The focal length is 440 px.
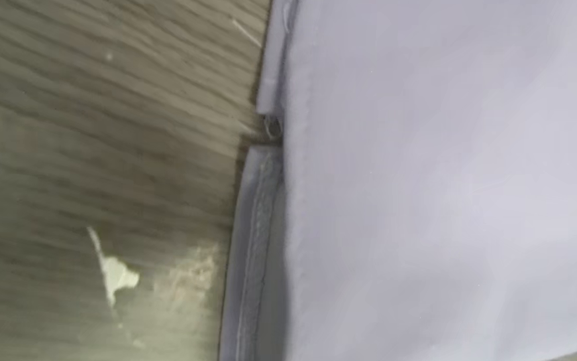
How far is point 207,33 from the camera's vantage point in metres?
0.111

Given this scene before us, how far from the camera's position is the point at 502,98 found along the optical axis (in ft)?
0.401

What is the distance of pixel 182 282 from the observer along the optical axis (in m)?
0.127

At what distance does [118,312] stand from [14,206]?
37 millimetres

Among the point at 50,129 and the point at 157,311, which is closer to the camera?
the point at 50,129

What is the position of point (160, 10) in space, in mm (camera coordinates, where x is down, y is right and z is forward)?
(-38, -31, 106)

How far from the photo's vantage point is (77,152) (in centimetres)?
10.6

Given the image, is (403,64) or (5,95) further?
(403,64)

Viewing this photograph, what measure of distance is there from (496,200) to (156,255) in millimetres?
101

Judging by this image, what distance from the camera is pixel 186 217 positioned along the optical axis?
0.122m

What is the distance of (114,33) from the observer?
0.340ft

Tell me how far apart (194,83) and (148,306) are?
58 mm

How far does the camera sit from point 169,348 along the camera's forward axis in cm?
13.0

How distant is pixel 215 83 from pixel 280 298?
0.200 ft

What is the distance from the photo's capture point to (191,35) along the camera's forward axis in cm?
11.0

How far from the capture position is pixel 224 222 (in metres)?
0.126

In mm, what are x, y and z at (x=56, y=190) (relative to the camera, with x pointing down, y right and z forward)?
(2, -55, 107)

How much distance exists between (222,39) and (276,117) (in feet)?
0.079

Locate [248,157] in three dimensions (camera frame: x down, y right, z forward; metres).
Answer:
(-0.006, -0.011, 0.123)
